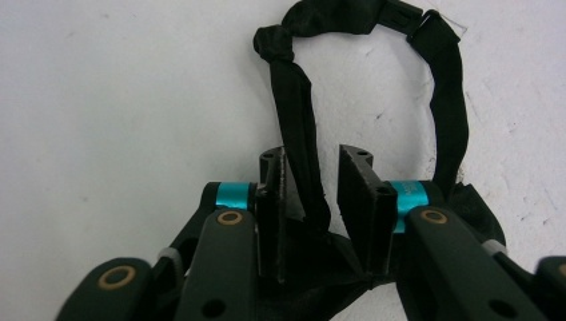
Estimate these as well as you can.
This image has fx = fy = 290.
Prompt: the black strap near (303, 161) or pixel (423, 213) nearer to camera
Response: pixel (423, 213)

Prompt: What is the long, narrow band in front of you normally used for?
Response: A strap like that is normally used for fastening, holding or carrying something.

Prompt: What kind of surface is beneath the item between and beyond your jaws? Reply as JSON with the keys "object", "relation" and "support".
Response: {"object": "black strap with fabric", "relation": "on", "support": "white surface"}

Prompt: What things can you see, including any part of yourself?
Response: I can see my gripper's two jaws, a looped black strap with a knot in it, and some black fabric on a white surface.

